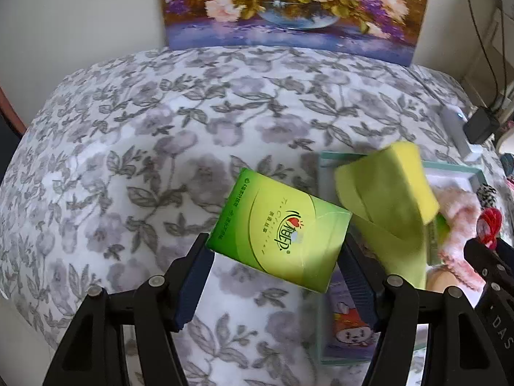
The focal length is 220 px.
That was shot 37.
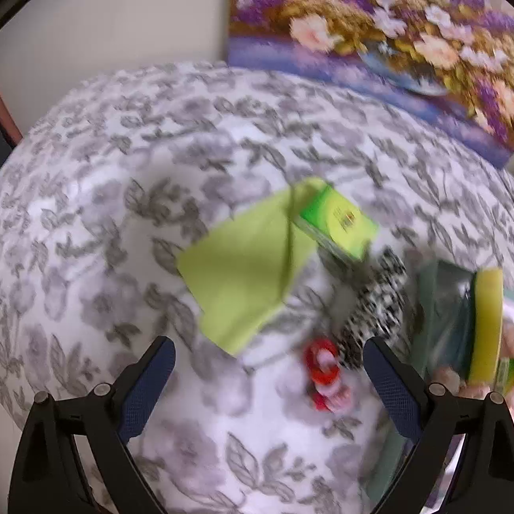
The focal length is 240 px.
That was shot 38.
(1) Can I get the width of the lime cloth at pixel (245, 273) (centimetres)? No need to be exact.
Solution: 8 cm.
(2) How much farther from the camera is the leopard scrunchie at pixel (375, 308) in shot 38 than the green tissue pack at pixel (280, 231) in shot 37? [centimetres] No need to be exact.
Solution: 5 cm.
